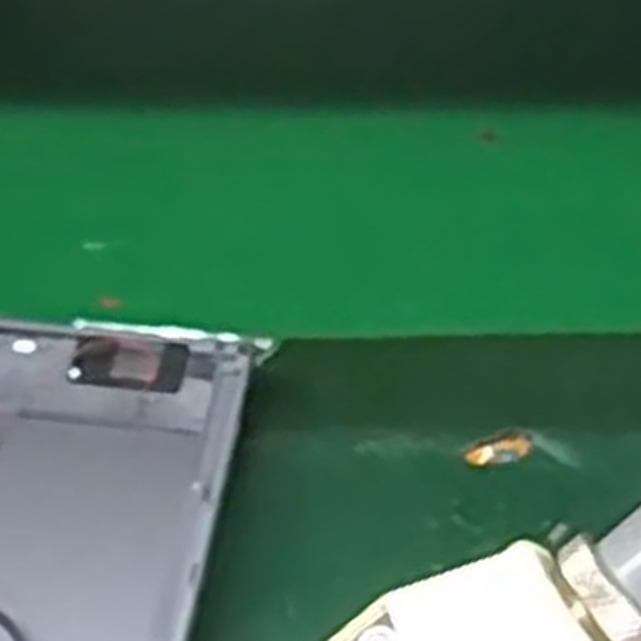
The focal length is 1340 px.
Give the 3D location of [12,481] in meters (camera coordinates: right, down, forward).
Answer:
(-0.102, 0.054, 0.454)

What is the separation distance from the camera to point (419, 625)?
18.0 cm

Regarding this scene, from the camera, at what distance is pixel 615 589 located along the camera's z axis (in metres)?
0.178

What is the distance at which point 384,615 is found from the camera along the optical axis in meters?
0.182

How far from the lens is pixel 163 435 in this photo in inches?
17.92

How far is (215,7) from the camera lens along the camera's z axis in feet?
2.199

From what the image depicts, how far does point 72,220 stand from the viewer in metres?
0.566

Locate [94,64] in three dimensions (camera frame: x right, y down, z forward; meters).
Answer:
(-0.109, -0.125, 0.663)

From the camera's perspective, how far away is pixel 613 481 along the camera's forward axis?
0.464 meters

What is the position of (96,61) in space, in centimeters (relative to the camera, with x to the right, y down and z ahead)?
(-10.9, -12.7, 66.5)

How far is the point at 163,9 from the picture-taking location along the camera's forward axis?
2.208 feet

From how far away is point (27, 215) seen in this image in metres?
0.569

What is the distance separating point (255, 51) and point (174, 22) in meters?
0.044
